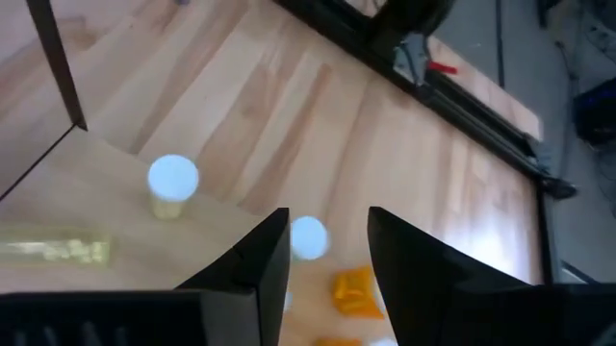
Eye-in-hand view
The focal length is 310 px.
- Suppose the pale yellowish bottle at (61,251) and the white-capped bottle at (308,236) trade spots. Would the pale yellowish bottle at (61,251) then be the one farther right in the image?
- Yes
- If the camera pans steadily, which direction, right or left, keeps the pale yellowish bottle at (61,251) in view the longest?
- Left
